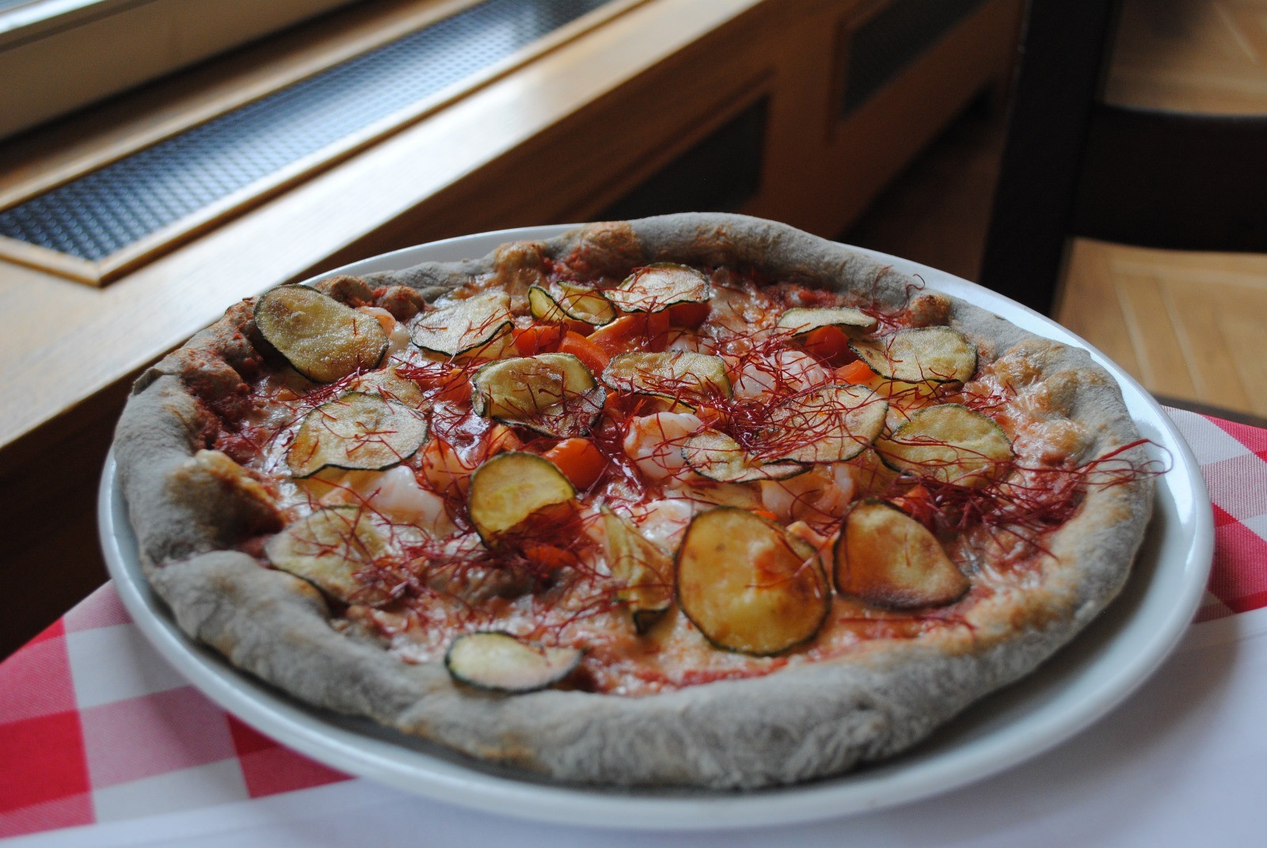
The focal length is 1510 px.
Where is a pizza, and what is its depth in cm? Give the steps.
Location: (639, 503)
Opposite edges: (122, 488), (1148, 511)
Size in the image = √((1148 − 122)² + (511 − 488)²) = 1026 px
True size ≈ 30.3 cm
Depth = focal length × true size ÷ size in the image = 1510 × 30.3 ÷ 1026 = 44.6 cm
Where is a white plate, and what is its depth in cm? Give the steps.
Location: (861, 790)
Opposite edges: (161, 653), (1195, 607)
Size in the image = √((1195 − 161)² + (653 − 607)²) = 1035 px
True size ≈ 25.4 cm
Depth = focal length × true size ÷ size in the image = 1510 × 25.4 ÷ 1035 = 37.1 cm
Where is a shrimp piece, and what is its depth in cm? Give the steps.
Location: (778, 375)
Opposite edges: (732, 382), (827, 369)
Size in the image = √((827 − 732)² + (382 − 369)²) = 96 px
True size ≈ 3.2 cm
Depth = focal length × true size ÷ size in the image = 1510 × 3.2 ÷ 96 = 50.3 cm
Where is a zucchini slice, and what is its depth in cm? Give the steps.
Location: (751, 583)
Opposite edges: (686, 536), (817, 632)
Size in the image = √((817 − 686)² + (632 − 536)²) = 162 px
True size ≈ 4.4 cm
Depth = focal length × true size ÷ size in the image = 1510 × 4.4 ÷ 162 = 41.0 cm
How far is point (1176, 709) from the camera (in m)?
0.391
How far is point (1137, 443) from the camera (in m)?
0.448
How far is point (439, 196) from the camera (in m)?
0.675
